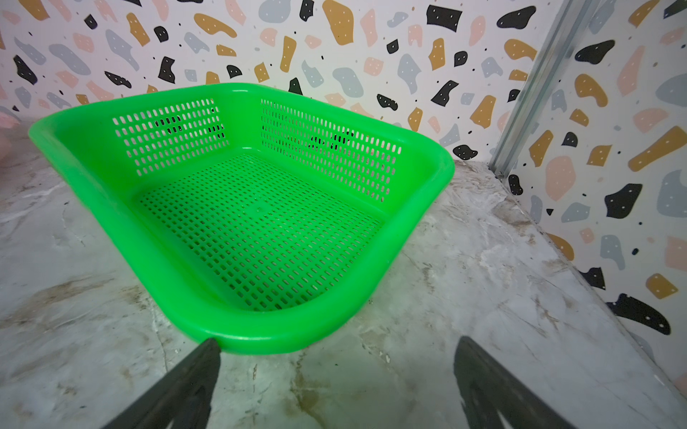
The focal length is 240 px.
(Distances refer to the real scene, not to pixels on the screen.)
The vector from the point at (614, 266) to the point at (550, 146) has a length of 18.6cm.
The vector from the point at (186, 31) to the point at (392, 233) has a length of 47.8cm.
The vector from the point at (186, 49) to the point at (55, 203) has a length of 29.2cm.
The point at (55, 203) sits 29.8cm from the camera.
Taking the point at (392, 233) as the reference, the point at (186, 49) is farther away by 26.4cm.
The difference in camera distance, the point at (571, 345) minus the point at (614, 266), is -8.5cm.
